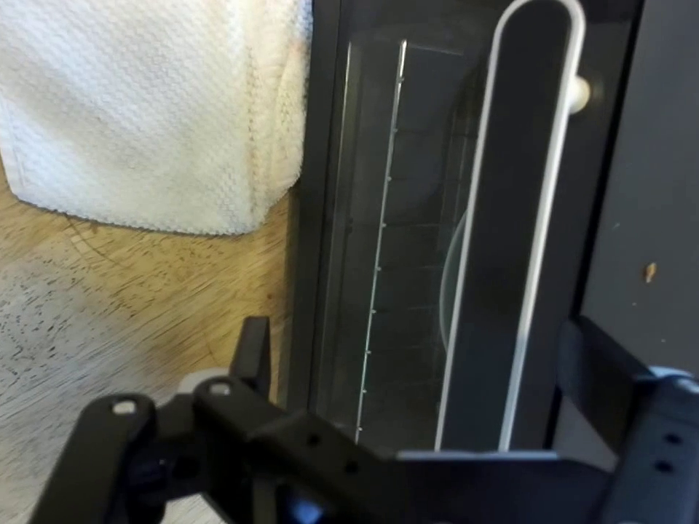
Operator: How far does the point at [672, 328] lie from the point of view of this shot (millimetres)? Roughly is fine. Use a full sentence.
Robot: The camera is separated from the point at [672, 328] by 209mm.
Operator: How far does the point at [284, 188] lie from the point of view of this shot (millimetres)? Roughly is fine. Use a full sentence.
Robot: The image puts the point at [284, 188] at a depth of 326mm.
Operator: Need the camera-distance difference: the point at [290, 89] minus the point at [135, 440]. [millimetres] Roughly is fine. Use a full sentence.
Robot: The depth of the point at [290, 89] minus the depth of the point at [135, 440] comes out to 219mm.
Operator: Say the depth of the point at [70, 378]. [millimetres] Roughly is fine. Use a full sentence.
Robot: The camera sees the point at [70, 378] at a depth of 308mm.
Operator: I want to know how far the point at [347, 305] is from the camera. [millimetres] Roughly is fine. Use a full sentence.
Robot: The camera sees the point at [347, 305] at a depth of 324mm.
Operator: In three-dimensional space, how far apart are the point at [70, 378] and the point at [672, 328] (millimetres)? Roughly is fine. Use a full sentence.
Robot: Measured in 3D, the distance from the point at [70, 378] to the point at [672, 328] is 306mm.
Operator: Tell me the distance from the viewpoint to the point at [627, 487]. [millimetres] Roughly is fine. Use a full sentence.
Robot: The range from the camera to the point at [627, 487] is 80mm.
